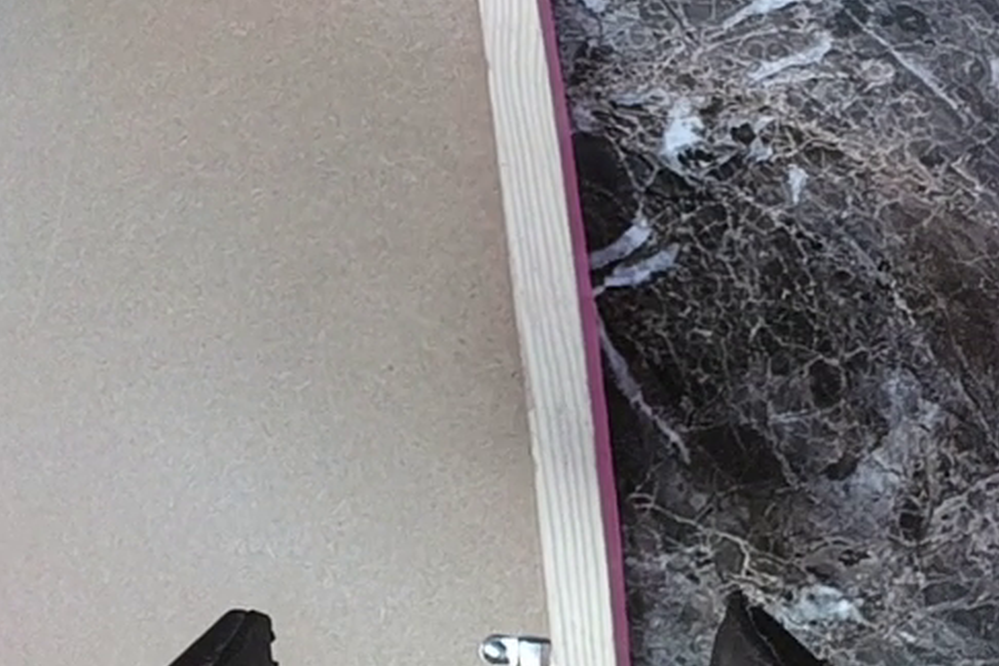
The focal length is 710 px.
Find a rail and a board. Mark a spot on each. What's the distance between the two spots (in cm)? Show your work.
Rail: pixel (531, 251), depth ~ 16.2 cm
Board: pixel (202, 272), depth ~ 19.5 cm
Gap across the image ~ 9.4 cm
Depth gap = 19.5 - 16.2 = 3.3 cm
Distance = sqrt(gap across the image**2 + depth gap**2) = sqrt(9.4**2 + 3.3**2) = 10.0 cm
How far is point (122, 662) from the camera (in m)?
0.193
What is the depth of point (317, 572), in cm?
17.3
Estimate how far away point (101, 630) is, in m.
0.197
